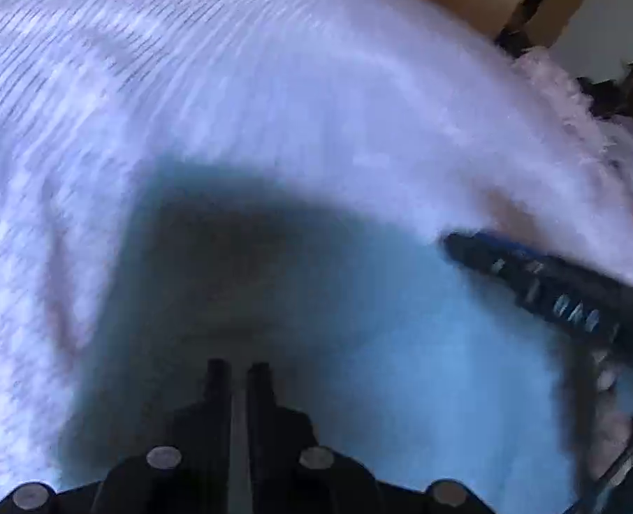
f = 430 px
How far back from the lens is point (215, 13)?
30.5cm.

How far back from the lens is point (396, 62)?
44.0cm.

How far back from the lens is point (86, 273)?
15.0cm.

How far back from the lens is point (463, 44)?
89.7cm.

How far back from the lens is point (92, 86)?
18.4cm.

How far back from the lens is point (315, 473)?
7.2cm.

